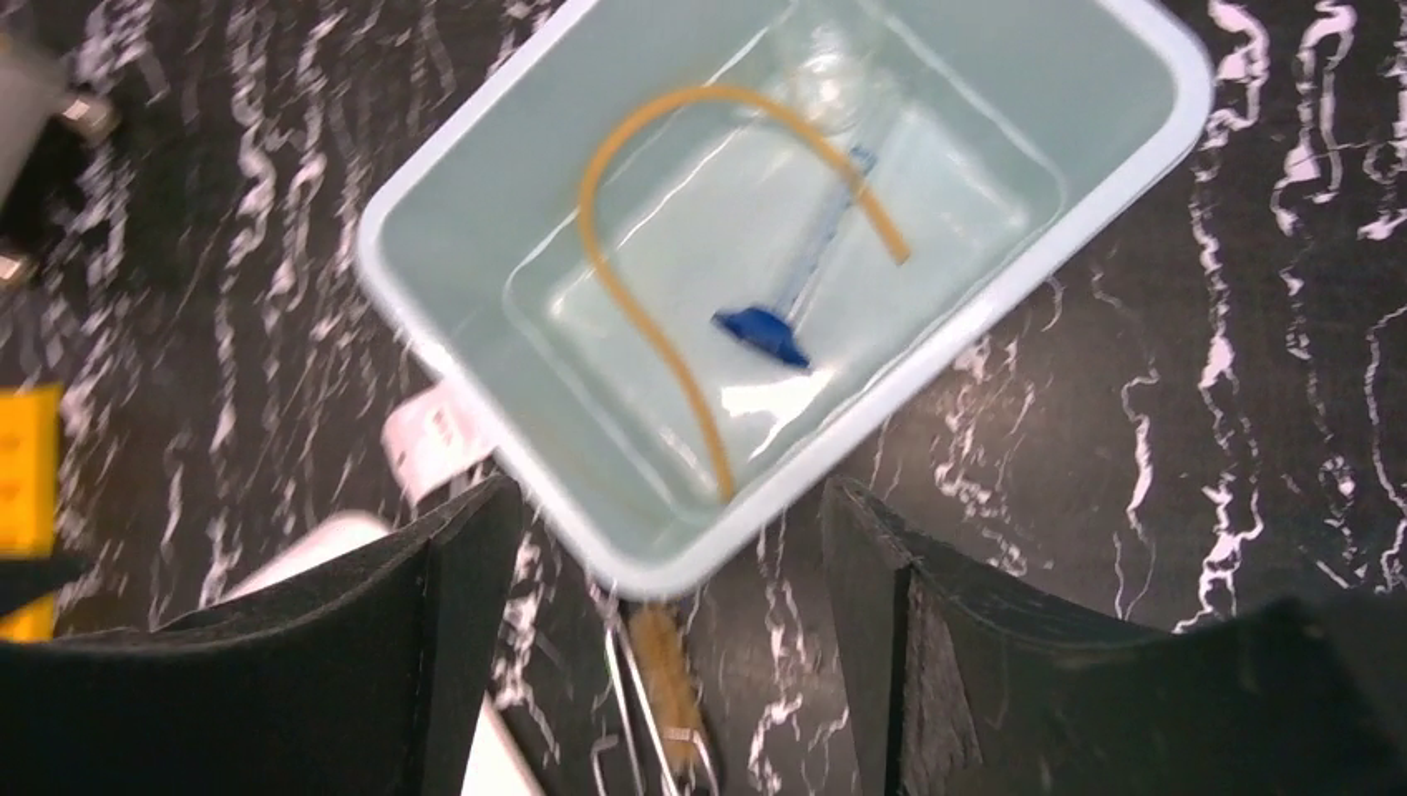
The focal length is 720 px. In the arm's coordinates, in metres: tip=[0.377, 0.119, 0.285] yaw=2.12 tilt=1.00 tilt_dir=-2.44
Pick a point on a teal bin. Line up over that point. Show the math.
Teal bin: pixel (1047, 95)
Going straight down, the gripper lands at: (756, 487)
Offset right in the picture ~ 0.130 m
Offset up in the picture ~ 0.183 m
Picture right, in the arm's axes = (cos(yaw), sin(yaw)) = (cos(2.12), sin(2.12)) = (-0.522, 0.853)
Picture up, in the arm's axes = (-sin(yaw), cos(yaw)) = (-0.853, -0.522)
Move = offset right * picture right + offset up * picture up = 0.130 * (-0.522, 0.853) + 0.183 * (-0.853, -0.522) = (-0.224, 0.015) m
Target = tip + move = (0.377, 0.119) + (-0.224, 0.015) = (0.153, 0.134) m
Distance to move = sqrt((-0.224)**2 + 0.015**2) = 0.225 m
Already lined up (within 0.02 m)? 0.225 >= 0.02, so no
